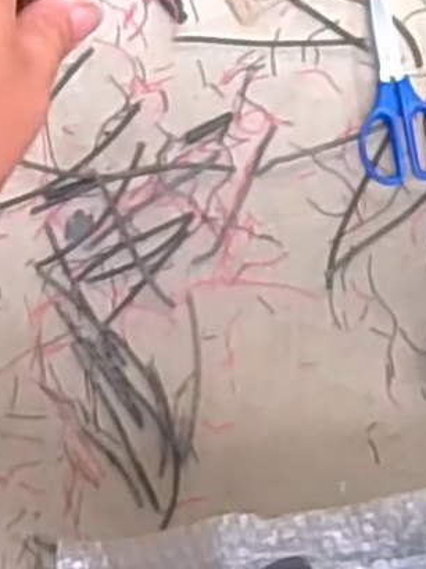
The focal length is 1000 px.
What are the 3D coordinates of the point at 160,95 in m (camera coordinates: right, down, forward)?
(-0.039, -0.140, 0.732)

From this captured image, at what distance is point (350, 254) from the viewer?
2.456ft

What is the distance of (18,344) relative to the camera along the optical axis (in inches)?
29.36

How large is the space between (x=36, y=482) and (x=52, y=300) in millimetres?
134

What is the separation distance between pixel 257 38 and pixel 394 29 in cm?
10.0

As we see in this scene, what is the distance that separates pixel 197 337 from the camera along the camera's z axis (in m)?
0.752

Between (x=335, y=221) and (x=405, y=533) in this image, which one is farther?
(x=335, y=221)

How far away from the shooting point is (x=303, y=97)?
0.737m

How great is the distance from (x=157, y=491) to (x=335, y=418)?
5.56 inches

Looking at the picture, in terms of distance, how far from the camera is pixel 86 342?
0.747 meters

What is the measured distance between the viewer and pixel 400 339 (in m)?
0.757

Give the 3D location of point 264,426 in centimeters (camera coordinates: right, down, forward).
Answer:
(3.7, 10.3, 75.8)

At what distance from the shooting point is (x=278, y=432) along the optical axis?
759mm

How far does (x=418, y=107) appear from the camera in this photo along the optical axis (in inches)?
28.70

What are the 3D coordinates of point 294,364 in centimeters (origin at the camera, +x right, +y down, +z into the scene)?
(6.0, 5.7, 75.4)

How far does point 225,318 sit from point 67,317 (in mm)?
117

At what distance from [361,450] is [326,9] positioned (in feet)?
1.067

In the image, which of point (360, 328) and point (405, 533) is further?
point (360, 328)

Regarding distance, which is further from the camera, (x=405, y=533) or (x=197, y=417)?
(x=197, y=417)

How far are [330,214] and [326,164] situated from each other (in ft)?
0.121

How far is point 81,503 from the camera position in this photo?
2.492 feet
